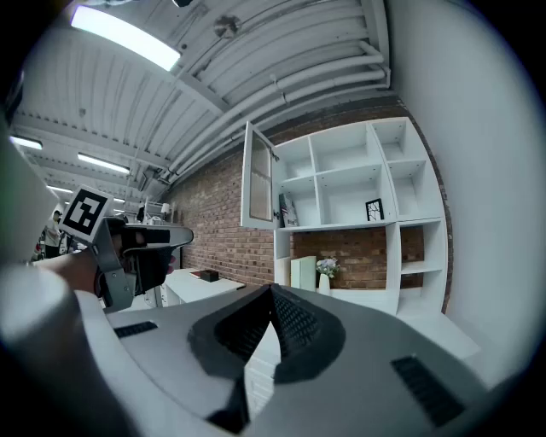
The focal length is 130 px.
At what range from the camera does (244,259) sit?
1281mm

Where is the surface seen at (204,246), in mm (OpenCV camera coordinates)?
(-971, 389, 1663)

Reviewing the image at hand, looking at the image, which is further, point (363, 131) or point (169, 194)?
point (169, 194)

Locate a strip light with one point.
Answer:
(129, 38)

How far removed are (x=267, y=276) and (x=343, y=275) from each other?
0.646m

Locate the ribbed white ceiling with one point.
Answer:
(257, 52)

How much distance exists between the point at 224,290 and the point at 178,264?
4.958ft

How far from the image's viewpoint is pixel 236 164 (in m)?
1.584

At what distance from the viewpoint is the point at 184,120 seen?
4.603 ft

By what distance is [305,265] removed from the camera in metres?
0.726

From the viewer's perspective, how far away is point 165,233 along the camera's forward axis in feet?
0.485

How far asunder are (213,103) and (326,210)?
1.623 metres

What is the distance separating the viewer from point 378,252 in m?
0.733

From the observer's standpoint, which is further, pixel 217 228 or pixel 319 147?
pixel 217 228

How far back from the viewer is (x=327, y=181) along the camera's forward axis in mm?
804

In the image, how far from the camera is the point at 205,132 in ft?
4.387

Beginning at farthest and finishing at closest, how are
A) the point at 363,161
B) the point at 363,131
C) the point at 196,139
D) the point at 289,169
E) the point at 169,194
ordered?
the point at 169,194 > the point at 196,139 > the point at 289,169 > the point at 363,161 > the point at 363,131

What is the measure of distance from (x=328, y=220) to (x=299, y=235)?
0.863 ft

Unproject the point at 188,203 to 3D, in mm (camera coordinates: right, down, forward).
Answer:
(-1566, -276, 2107)
